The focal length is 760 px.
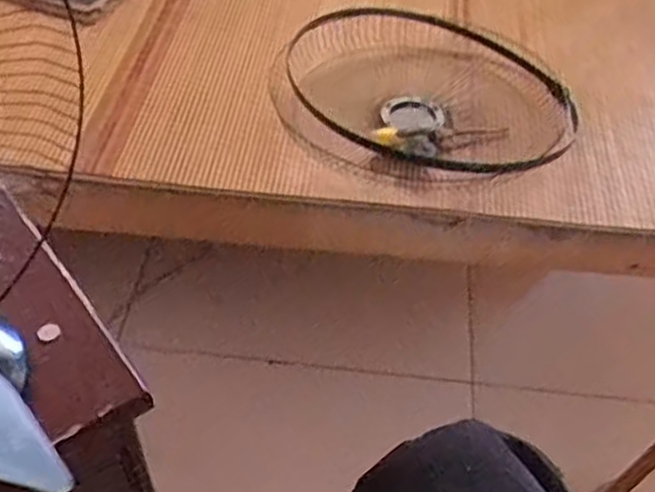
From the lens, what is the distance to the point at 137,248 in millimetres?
1188

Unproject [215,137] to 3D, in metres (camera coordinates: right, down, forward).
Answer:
(-0.151, -0.145, 1.015)

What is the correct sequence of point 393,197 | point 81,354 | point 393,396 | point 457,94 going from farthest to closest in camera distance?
point 393,396 > point 457,94 > point 393,197 > point 81,354

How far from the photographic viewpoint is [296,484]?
1418 millimetres

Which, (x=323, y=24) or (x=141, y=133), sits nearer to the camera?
(x=141, y=133)

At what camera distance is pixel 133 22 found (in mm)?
1208

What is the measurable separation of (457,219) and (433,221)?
0.107 feet

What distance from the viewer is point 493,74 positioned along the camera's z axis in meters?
1.110

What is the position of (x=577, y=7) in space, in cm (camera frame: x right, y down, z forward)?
(38.2, -36.4, 119.2)

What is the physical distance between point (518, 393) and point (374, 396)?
0.809 ft

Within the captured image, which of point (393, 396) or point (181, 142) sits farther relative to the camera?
point (393, 396)

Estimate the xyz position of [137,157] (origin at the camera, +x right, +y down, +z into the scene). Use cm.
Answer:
(-25.3, -11.8, 100.6)

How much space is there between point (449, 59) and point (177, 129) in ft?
1.370

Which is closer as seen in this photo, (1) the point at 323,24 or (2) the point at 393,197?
(2) the point at 393,197

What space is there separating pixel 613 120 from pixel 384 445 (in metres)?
0.658

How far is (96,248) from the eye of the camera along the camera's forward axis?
1.139m

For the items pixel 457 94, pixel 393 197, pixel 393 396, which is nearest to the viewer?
pixel 393 197

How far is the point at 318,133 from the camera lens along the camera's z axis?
0.945 m

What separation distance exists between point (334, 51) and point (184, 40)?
235 millimetres

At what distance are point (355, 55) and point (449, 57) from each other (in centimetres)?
13.8

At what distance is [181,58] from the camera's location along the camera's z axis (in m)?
1.148

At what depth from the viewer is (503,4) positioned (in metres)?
1.255

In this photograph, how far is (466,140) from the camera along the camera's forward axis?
1.030 meters
